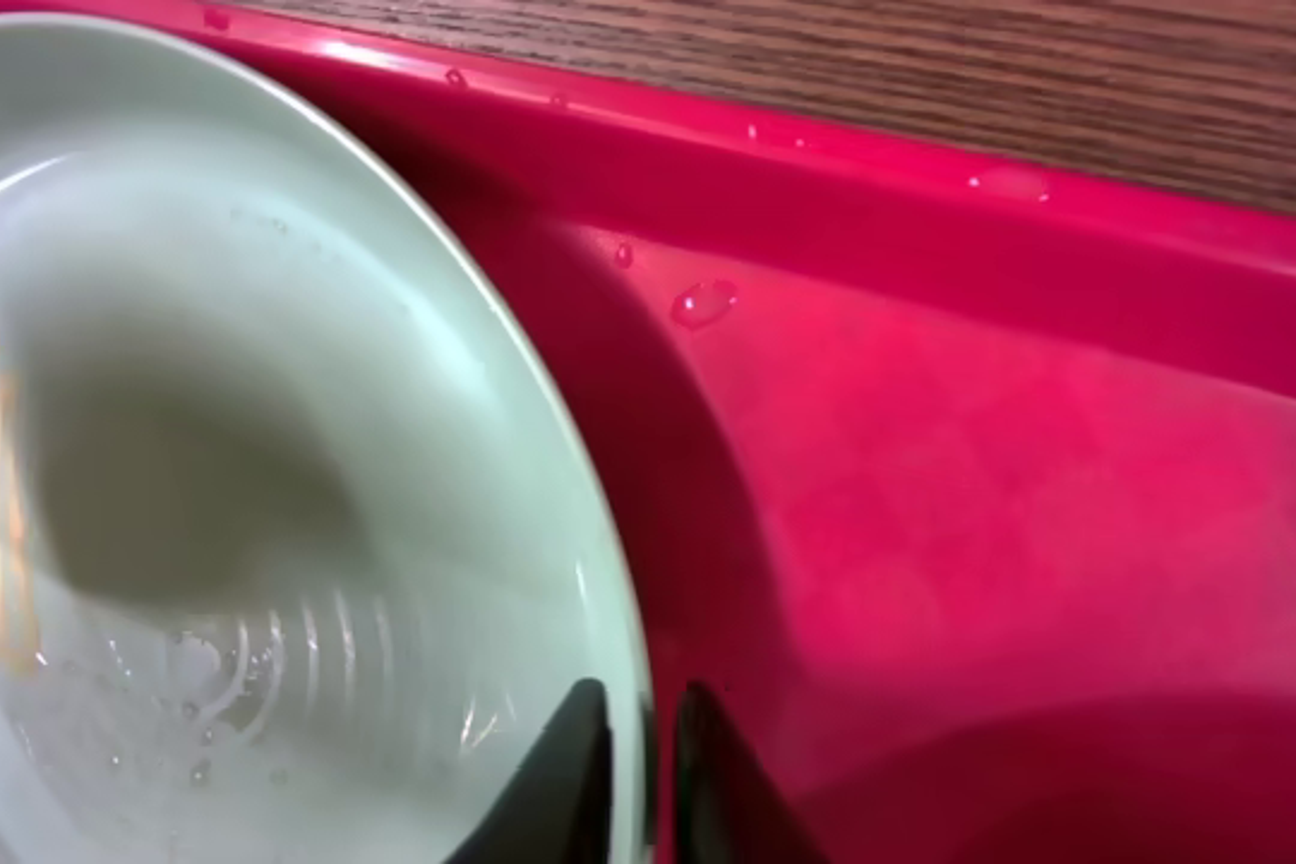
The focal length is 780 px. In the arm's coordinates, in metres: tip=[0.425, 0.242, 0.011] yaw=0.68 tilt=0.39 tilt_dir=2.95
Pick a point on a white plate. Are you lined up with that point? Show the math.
White plate: pixel (320, 586)
Where the gripper would land: (639, 714)
Gap right in the image: about -0.051 m
Gap up in the image: about 0.008 m
Image right, in the arm's axes = (cos(yaw), sin(yaw)) = (cos(0.68), sin(0.68)) = (0.778, 0.629)
Image up, in the arm's axes = (-sin(yaw), cos(yaw)) = (-0.629, 0.778)
Move = gap right * image right + gap up * image up = -0.051 * (0.778, 0.629) + 0.008 * (-0.629, 0.778) = (-0.045, -0.026) m
Target = tip + move = (0.425, 0.242) + (-0.045, -0.026) = (0.380, 0.216) m
Length of the move = sqrt((-0.045)^2 + (-0.026)^2) = 0.052 m
Lined up (within 0.02 m)? 0.052 >= 0.02, so no
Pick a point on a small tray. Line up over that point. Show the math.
Small tray: pixel (992, 399)
Where the gripper would land: (639, 714)
Gap right in the image: about 0.040 m
Gap up in the image: about 0.038 m
Image right, in the arm's axes = (cos(yaw), sin(yaw)) = (cos(0.68), sin(0.68)) = (0.778, 0.629)
Image up, in the arm's axes = (-sin(yaw), cos(yaw)) = (-0.629, 0.778)
Move = gap right * image right + gap up * image up = 0.040 * (0.778, 0.629) + 0.038 * (-0.629, 0.778) = (0.007, 0.055) m
Target = tip + move = (0.425, 0.242) + (0.007, 0.055) = (0.432, 0.297) m
Length of the move = sqrt(0.007^2 + 0.055^2) = 0.055 m
Lined up before moving (within 0.02 m)? 0.055 >= 0.02, so no
